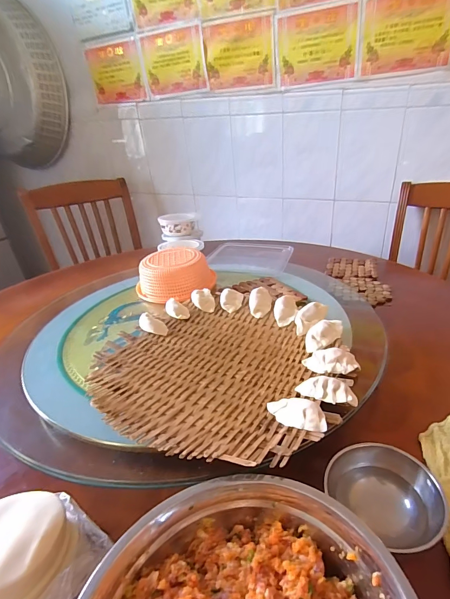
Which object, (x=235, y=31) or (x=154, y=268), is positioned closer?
(x=154, y=268)

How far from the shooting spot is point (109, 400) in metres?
0.42

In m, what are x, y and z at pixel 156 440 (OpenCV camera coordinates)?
(-0.070, 0.148, 0.343)

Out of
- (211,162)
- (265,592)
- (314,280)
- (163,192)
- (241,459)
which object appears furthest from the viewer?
(163,192)

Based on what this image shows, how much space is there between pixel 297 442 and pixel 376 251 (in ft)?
3.82

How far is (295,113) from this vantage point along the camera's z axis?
4.142ft

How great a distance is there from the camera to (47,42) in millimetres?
1549

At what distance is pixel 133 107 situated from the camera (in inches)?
61.23

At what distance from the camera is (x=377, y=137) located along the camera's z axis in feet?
3.89

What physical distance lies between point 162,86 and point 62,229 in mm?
697

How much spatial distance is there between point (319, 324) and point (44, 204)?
136.4cm

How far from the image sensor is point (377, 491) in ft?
1.01

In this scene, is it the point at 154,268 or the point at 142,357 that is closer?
the point at 142,357

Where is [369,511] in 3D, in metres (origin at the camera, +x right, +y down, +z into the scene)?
(0.145, 0.212, 0.300)

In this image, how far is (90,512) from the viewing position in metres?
0.36

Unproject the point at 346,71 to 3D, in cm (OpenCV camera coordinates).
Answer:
(39.8, -72.2, 114.7)

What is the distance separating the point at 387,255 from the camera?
128.3cm

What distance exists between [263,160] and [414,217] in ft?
1.99

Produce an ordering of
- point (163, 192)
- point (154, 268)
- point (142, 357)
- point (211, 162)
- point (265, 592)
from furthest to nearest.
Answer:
point (163, 192), point (211, 162), point (154, 268), point (142, 357), point (265, 592)

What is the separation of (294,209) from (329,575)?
4.275 feet

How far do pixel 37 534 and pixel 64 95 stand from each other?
1813mm

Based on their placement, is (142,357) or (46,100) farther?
(46,100)

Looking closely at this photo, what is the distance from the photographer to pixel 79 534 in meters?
0.31
